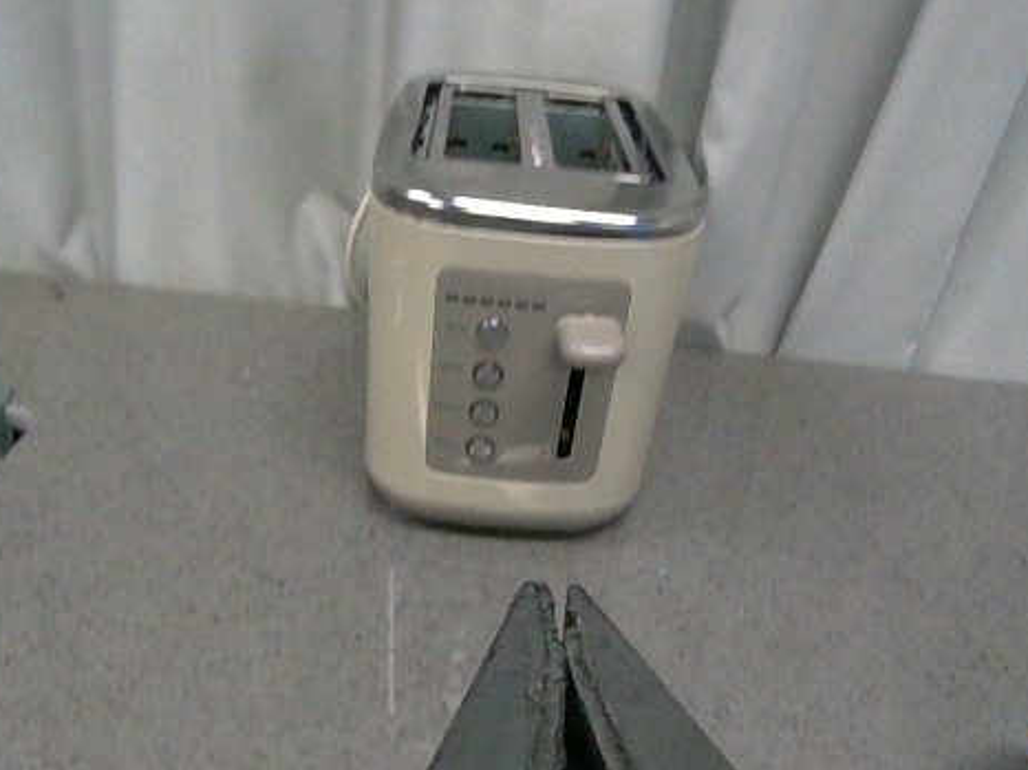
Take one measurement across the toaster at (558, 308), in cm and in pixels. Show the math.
Physical size: about 14.3 cm
Endpoints: (368, 289), (677, 320)
Apparent size = sqrt((677 - 368)^2 + (320 - 289)^2) = 311 px
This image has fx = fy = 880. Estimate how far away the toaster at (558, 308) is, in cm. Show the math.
Depth = focal length * physical size / apparent size = 880 * 14.3 / 311 = 40.5 cm
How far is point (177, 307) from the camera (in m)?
0.675
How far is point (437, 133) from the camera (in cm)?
43.9
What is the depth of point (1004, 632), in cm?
44.4
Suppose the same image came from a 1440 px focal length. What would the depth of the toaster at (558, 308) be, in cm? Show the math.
Depth = focal length * physical size / apparent size = 1440 * 14.3 / 311 = 66.2 cm
